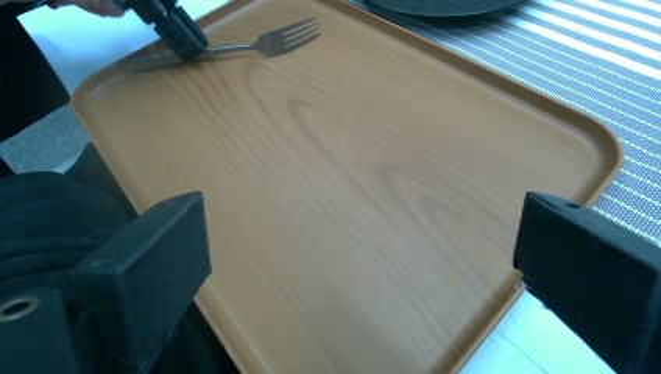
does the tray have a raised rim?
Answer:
Yes, there's a raised rim around its edge.
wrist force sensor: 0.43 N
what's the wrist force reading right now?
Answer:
The wrist force sensor reads 0.43 N.
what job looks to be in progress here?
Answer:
Placing or picking up cutlery on a tray
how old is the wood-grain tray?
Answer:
Can't tell the tray's age from a photo.
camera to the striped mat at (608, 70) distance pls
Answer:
~26.9cm
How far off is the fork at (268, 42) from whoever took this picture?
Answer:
~31.9cm
